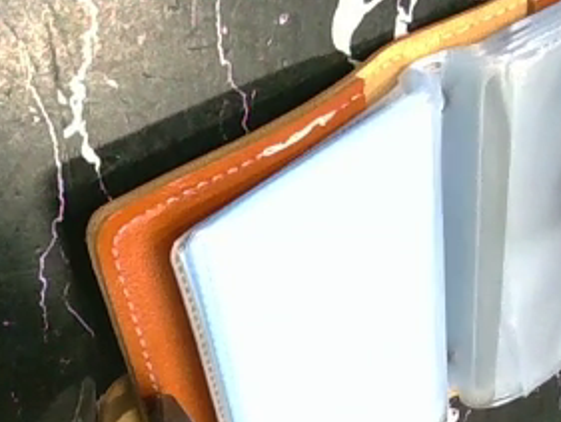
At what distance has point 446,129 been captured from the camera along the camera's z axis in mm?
164

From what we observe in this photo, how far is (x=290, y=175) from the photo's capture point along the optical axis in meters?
0.14

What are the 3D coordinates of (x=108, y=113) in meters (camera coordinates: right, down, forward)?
(-0.028, -0.016, 0.128)

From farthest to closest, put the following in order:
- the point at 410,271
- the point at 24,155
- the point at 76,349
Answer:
the point at 410,271 > the point at 76,349 > the point at 24,155

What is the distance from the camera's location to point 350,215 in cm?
14.8

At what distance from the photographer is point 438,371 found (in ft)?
0.62

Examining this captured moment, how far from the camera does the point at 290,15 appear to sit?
142 millimetres

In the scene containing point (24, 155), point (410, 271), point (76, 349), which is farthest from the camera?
point (410, 271)

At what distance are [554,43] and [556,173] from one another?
29 mm

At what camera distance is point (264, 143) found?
0.14 metres

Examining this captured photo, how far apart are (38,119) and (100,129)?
0.01 meters

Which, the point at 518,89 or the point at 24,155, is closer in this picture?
the point at 24,155

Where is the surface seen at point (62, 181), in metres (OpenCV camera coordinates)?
(-0.036, -0.005, 0.128)

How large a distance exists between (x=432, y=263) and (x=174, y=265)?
2.61 inches

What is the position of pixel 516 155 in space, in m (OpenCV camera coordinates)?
(0.045, -0.010, 0.168)

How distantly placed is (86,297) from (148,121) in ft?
0.11

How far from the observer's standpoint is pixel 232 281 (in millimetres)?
131

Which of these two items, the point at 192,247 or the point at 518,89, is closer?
the point at 192,247

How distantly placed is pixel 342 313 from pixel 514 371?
0.214 feet

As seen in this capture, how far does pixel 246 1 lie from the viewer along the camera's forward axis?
0.444 feet

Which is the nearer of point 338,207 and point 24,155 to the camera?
point 24,155

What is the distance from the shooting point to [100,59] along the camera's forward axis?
124 millimetres

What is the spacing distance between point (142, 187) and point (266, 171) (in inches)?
0.86
